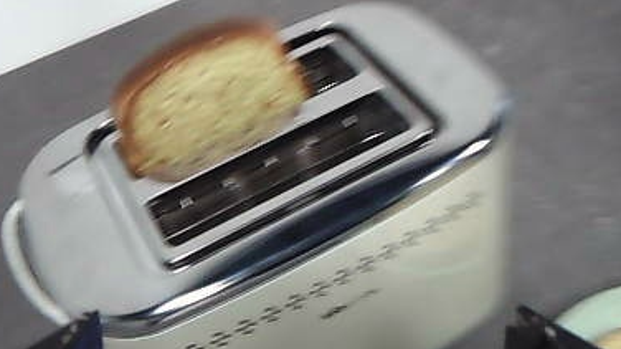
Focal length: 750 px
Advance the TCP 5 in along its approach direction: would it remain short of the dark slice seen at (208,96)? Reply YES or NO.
YES

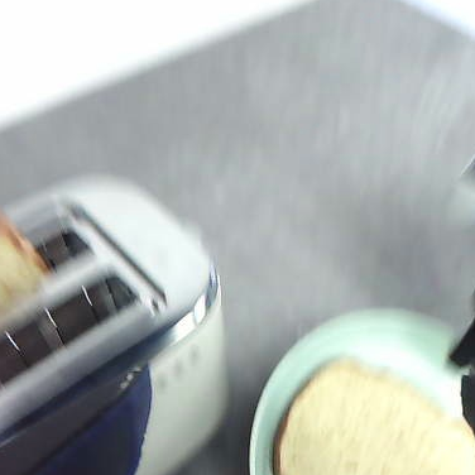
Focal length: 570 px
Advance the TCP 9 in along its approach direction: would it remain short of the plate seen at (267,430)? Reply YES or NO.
YES

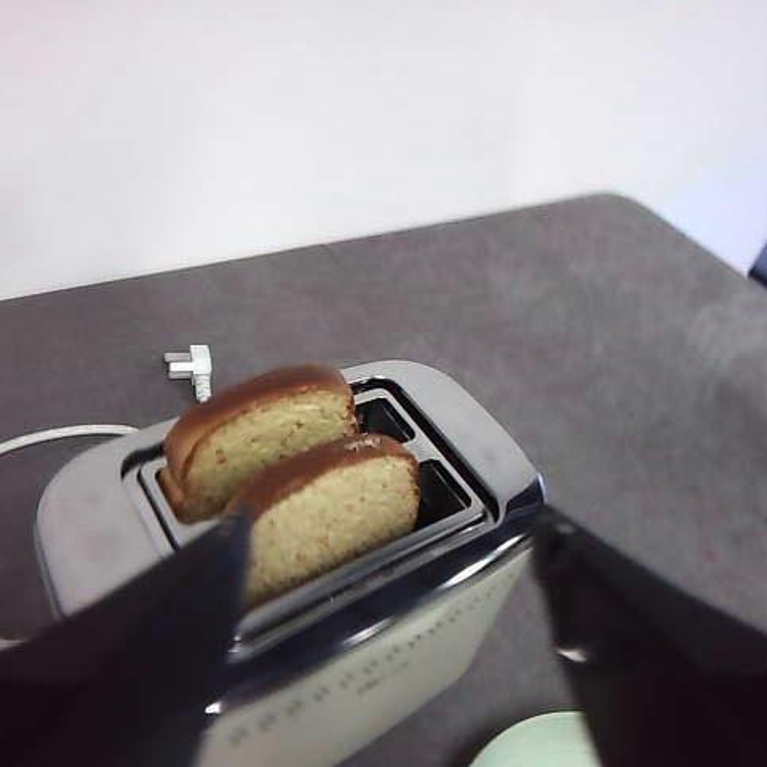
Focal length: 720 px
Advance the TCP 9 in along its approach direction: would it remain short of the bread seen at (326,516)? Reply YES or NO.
NO

